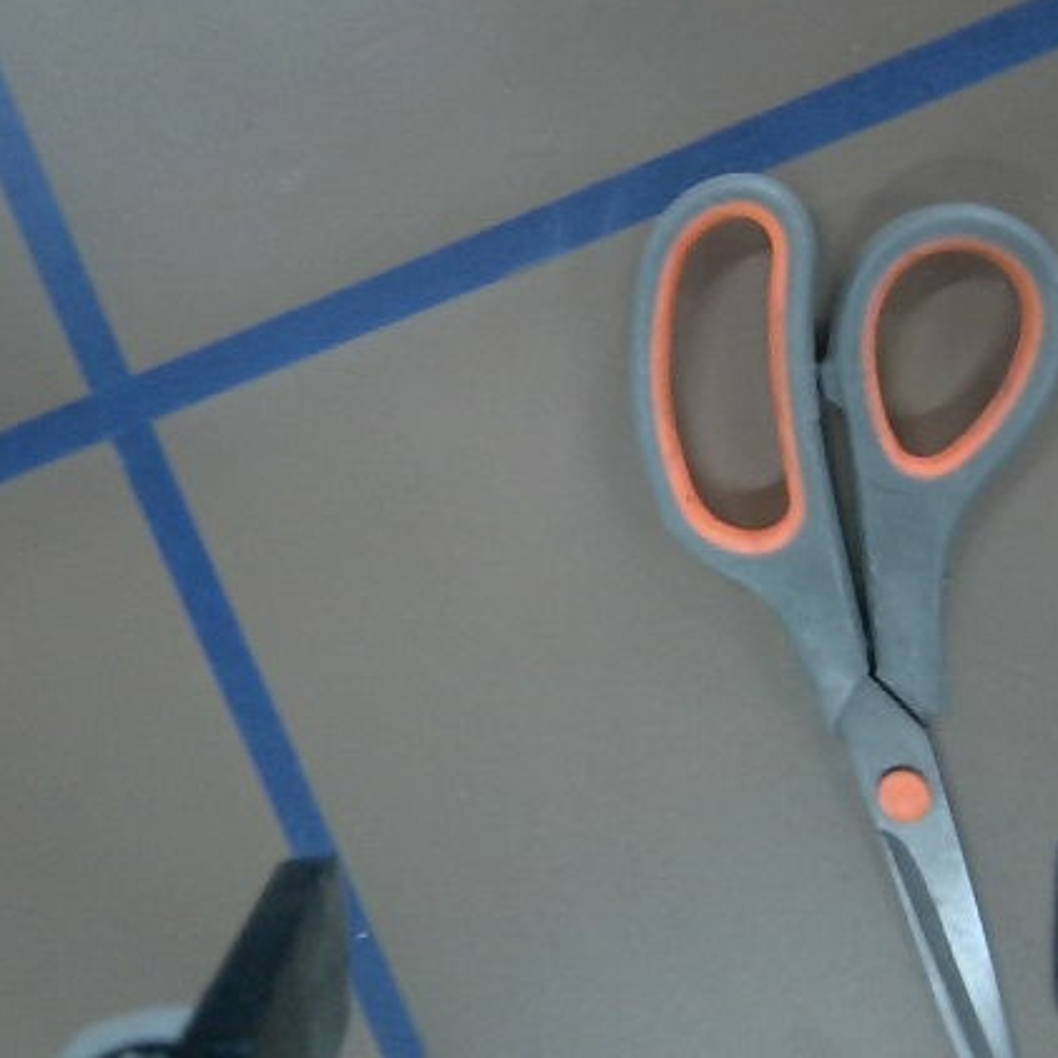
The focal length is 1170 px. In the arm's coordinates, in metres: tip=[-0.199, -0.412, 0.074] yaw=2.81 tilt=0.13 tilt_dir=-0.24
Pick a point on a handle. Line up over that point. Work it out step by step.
Handle: at (787, 561)
Going straight down, the gripper lands at: (718, 705)
Error right in the picture ~ 0.014 m
Error up in the picture ~ 0.031 m
Picture right, in the arm's axes = (cos(yaw), sin(yaw)) = (cos(2.81), sin(2.81)) = (-0.946, 0.326)
Picture up, in the arm's axes = (-sin(yaw), cos(yaw)) = (-0.326, -0.946)
Move = error right * picture right + error up * picture up = 0.014 * (-0.946, 0.326) + 0.031 * (-0.326, -0.946) = (-0.023, -0.025) m
Target = tip + move = (-0.199, -0.412) + (-0.023, -0.025) = (-0.222, -0.437) m
Length of the move = sqrt((-0.023)**2 + (-0.025)**2) = 0.034 m
Lined up before moving (within 0.02 m)? 0.034 >= 0.02, so no
